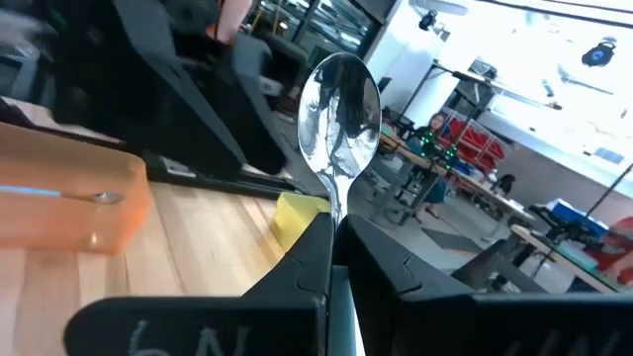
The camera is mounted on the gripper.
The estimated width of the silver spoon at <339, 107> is 28 millimeters.
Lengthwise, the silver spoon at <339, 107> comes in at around 58 millimeters.
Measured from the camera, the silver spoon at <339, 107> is 111 millimeters away.
